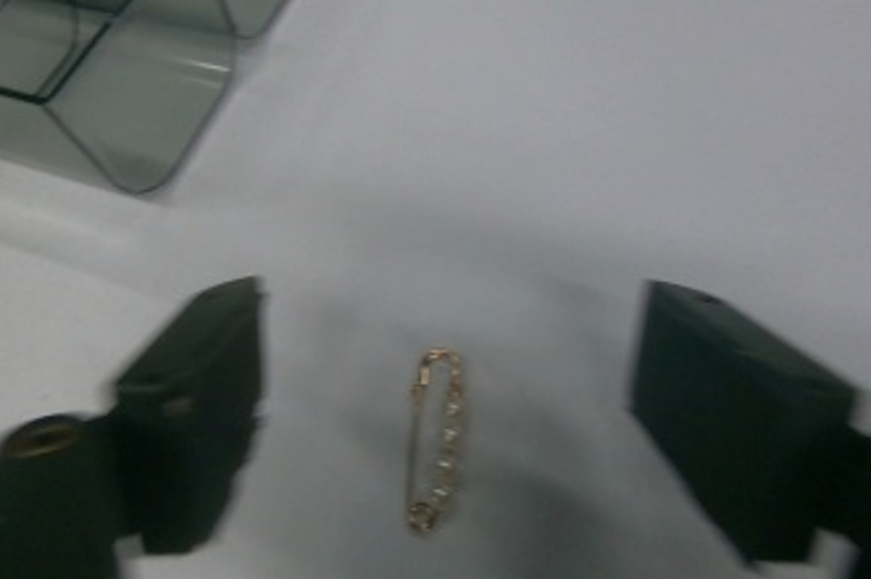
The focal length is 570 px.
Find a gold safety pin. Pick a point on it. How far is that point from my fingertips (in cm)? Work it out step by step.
Where the fingertips would meet: at (436, 319), depth ≈ 11.2 cm
Gold safety pin: at (438, 440), depth ≈ 12.5 cm
Forward = object depth − fingertip depth = 12.5 − 11.2 = 1.3 cm
Right of the fingertips ≈ 0.1 cm
Down from the fingertips ≈ 2.7 cm
Total distance = √(forward² + right² + down²) = √(1.3² + 0.1² + 2.7²) = 3.0 cm
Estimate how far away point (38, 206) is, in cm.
16.4
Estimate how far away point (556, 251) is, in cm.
14.1
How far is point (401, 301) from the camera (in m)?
0.139
